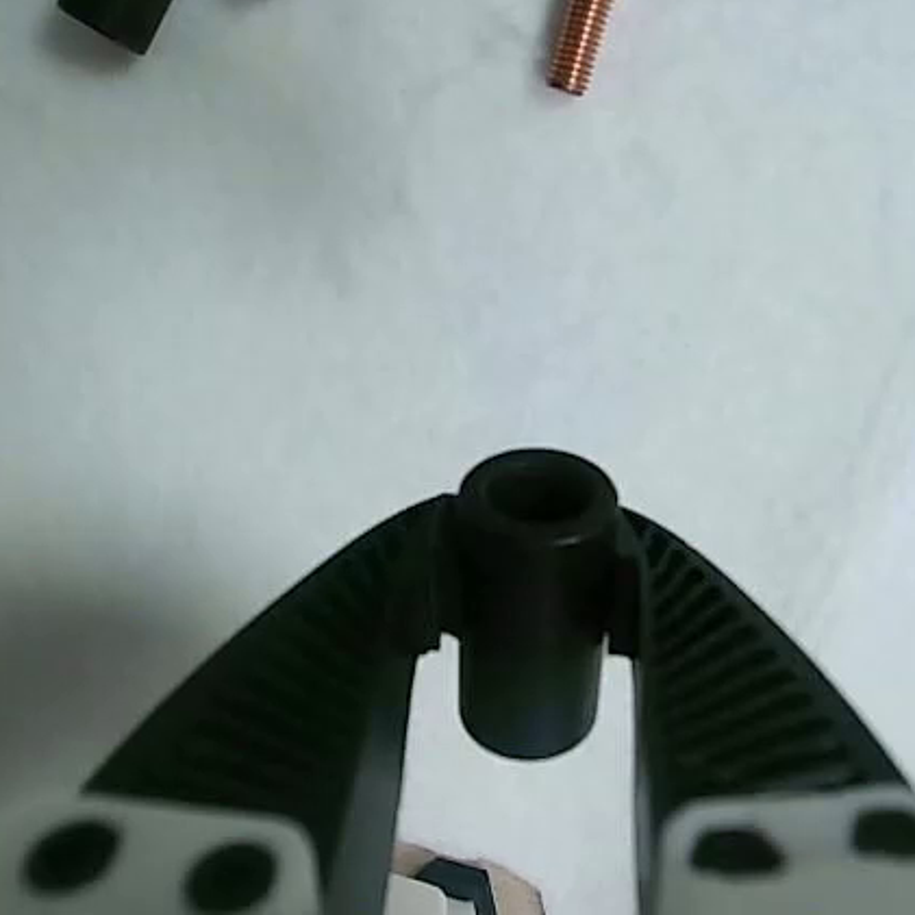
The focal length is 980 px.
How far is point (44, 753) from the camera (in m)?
0.22
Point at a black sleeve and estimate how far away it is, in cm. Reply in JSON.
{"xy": [533, 633], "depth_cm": 13.1}
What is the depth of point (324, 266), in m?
0.21
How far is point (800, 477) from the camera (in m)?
0.23
